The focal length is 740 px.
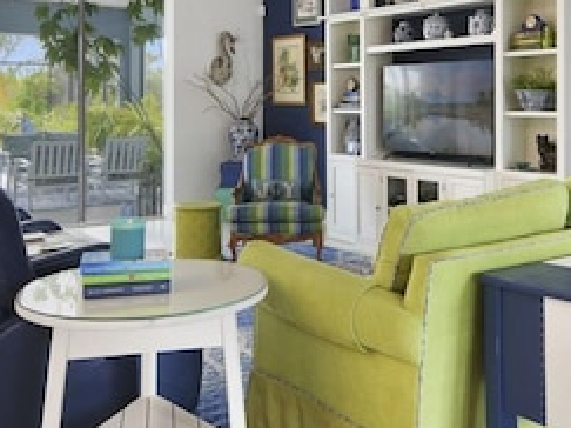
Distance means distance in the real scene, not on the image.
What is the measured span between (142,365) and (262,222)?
277 centimetres

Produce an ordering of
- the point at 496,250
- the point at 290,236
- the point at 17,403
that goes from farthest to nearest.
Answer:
the point at 290,236
the point at 17,403
the point at 496,250

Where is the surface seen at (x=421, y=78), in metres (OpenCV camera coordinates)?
(1.00, -0.99, 5.23)

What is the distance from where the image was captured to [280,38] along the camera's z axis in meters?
7.14

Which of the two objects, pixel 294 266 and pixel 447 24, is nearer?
pixel 294 266

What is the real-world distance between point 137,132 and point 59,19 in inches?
51.0

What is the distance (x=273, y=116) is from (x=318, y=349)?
5264 mm

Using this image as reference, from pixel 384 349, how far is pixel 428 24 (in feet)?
11.8

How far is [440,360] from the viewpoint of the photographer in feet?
6.45

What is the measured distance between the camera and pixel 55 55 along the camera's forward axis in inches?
276

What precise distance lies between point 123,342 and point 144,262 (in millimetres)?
267

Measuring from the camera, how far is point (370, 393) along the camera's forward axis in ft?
6.88

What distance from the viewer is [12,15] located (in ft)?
22.2

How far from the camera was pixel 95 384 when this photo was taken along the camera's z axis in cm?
246

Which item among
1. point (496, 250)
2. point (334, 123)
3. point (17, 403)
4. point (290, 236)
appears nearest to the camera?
point (496, 250)

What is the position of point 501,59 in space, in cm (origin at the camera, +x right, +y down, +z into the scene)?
(138, -98, 449)

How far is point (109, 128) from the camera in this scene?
731 centimetres

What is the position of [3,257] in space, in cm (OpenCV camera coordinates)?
(-84, 12, 236)

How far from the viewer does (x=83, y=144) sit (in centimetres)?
722

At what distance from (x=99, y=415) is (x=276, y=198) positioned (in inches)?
124

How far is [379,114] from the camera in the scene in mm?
5702

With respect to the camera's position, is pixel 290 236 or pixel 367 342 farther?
pixel 290 236
